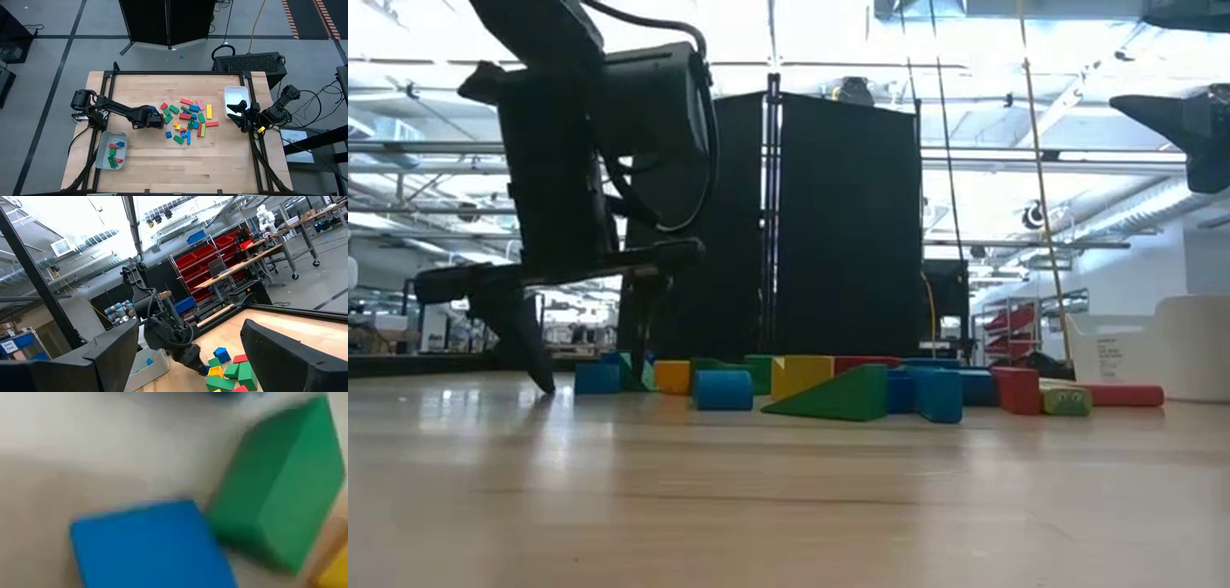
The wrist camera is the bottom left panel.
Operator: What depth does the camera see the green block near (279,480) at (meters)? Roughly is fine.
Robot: 0.09m.
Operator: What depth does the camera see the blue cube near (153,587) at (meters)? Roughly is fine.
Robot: 0.10m.
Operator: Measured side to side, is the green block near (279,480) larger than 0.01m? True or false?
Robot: True.
